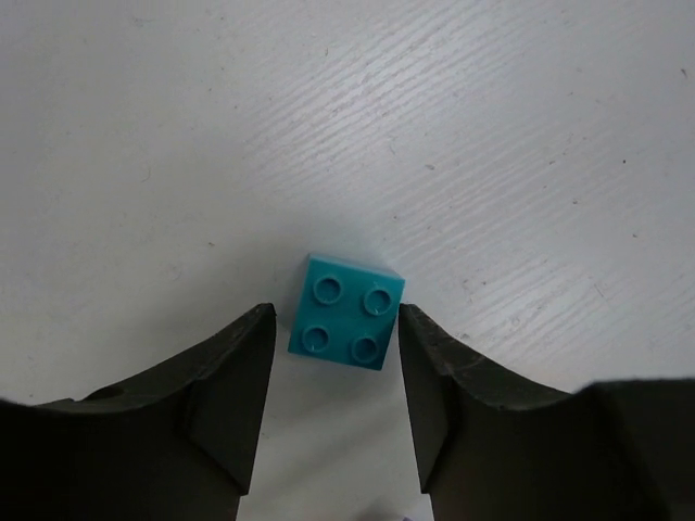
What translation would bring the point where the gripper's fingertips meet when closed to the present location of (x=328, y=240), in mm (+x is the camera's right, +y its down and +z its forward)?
(-2, -26, 1)

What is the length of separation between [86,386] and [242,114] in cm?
11.1

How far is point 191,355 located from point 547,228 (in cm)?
13.0

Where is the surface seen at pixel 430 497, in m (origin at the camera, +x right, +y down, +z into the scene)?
(0.017, 0.049, 0.090)

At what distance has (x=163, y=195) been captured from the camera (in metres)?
0.14

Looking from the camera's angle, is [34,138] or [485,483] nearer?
[485,483]

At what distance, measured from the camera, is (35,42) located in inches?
5.26

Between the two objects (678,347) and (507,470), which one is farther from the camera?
(678,347)

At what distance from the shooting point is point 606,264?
6.36 inches

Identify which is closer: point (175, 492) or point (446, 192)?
point (175, 492)

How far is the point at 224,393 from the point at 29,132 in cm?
11.5

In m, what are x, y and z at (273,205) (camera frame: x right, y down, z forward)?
(-0.027, -0.021, 0.147)

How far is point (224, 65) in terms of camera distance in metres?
0.14

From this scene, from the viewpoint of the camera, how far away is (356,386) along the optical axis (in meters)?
0.16

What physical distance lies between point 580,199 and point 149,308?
0.16 m

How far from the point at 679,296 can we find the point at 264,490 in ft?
0.59

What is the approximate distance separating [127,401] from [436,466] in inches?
2.29

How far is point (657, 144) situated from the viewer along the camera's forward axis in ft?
0.51

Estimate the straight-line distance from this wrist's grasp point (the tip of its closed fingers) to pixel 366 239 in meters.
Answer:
0.03

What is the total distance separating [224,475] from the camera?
90mm

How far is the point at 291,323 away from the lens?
15.4cm

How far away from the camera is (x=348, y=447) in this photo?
0.534ft

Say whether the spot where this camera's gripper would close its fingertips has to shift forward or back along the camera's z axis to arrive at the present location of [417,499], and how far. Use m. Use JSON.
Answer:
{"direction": "forward", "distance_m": 0.019}

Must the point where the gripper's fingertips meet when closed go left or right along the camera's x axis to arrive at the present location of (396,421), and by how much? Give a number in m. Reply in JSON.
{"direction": "right", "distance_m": 0.024}

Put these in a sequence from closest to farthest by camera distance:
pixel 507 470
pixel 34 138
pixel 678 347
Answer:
pixel 507 470, pixel 34 138, pixel 678 347

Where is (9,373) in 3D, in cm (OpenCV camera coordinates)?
(-12.0, 3.8, 14.7)

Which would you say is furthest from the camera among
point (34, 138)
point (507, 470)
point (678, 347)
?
point (678, 347)
